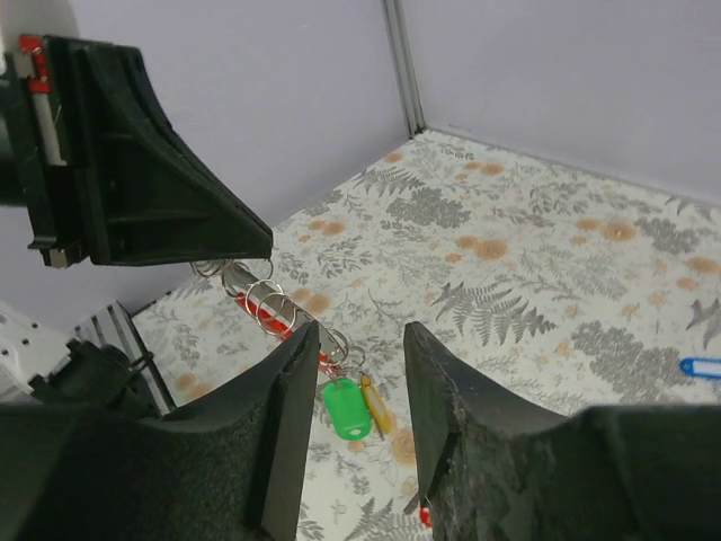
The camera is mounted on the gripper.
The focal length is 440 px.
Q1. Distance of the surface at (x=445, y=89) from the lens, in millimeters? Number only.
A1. 897

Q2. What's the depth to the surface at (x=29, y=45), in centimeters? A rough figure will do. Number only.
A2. 17

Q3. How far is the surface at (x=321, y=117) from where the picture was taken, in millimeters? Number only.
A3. 879

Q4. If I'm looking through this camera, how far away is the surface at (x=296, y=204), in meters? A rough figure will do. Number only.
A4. 0.93

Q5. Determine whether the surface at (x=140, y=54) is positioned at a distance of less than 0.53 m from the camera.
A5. Yes

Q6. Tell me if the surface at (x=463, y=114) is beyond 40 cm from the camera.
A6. Yes

